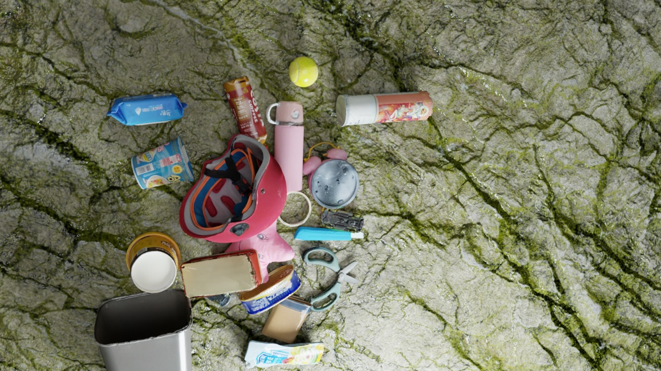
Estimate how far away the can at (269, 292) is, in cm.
123.1
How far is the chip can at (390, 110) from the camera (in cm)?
121.0
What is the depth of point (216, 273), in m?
1.103
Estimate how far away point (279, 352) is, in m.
1.260
